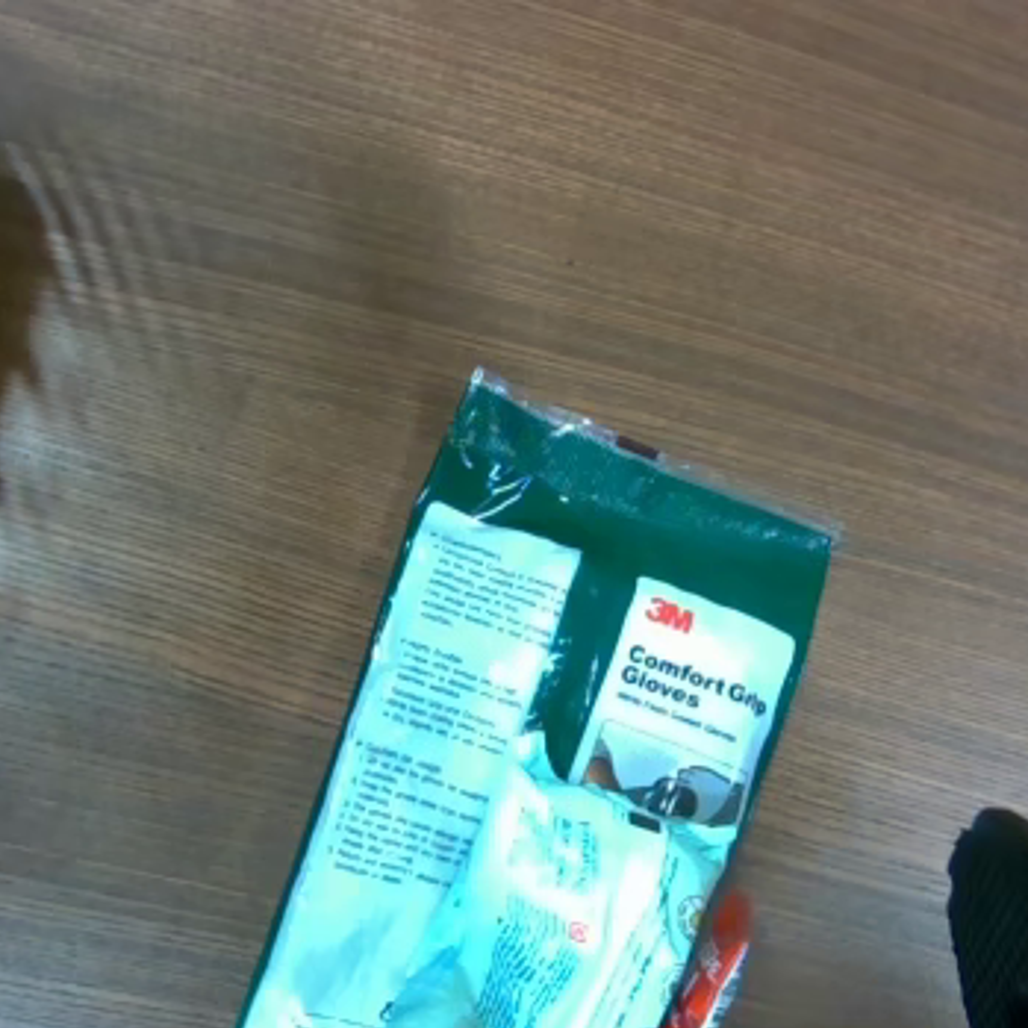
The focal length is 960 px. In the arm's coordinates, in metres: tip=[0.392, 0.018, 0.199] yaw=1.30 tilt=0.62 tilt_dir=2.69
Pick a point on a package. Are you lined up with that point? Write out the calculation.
Package: at (593, 622)
Spot straight below the gripper: (371, 739)
Offset right in the picture: about 0.068 m
Offset up in the picture: about 0.036 m
Picture right, in the arm's axes = (cos(yaw), sin(yaw)) = (cos(1.30), sin(1.30)) = (0.267, 0.964)
Picture up, in the arm's axes = (-sin(yaw), cos(yaw)) = (-0.964, 0.267)
Move = offset right * picture right + offset up * picture up = 0.068 * (0.267, 0.964) + 0.036 * (-0.964, 0.267) = (-0.017, 0.075) m
Goal = tip + move = (0.392, 0.018) + (-0.017, 0.075) = (0.375, 0.093) m
Length of the move = sqrt((-0.017)^2 + 0.075^2) = 0.077 m
Lined up (within 0.02 m)? 0.077 >= 0.02, so no
